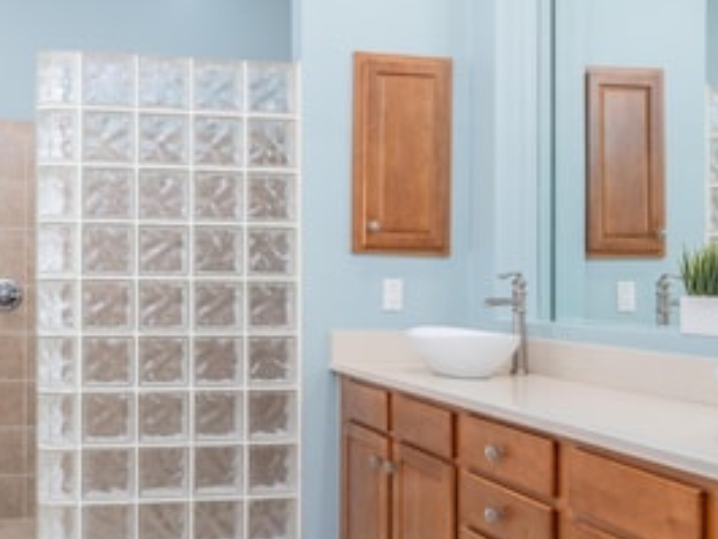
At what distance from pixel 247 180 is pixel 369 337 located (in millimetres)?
686

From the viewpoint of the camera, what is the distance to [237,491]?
9.78 feet

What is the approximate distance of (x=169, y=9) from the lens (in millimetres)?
4423

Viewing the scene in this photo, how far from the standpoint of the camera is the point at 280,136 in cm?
313

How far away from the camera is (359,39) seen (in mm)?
3195

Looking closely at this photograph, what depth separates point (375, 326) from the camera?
3.17 m

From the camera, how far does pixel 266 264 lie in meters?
3.08

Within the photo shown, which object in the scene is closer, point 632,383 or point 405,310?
point 632,383

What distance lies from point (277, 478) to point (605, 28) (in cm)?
174

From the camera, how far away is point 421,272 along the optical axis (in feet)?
10.6

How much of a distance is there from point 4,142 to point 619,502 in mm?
3376

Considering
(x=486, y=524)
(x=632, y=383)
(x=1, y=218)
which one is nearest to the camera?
(x=486, y=524)

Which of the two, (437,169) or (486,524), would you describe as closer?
(486,524)

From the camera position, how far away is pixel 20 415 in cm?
402

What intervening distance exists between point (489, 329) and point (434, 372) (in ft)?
1.48

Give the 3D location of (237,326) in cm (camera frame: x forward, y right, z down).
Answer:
(302, -42, 20)

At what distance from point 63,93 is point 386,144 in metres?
1.11

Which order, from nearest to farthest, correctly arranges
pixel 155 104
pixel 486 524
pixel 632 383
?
pixel 486 524
pixel 632 383
pixel 155 104

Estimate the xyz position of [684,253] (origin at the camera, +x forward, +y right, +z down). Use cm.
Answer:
(248, 80, -3)

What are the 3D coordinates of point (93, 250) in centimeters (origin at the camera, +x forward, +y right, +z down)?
(285, -88, -7)

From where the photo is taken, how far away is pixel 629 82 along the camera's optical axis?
2.80 m

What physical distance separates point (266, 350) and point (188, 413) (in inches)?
13.7
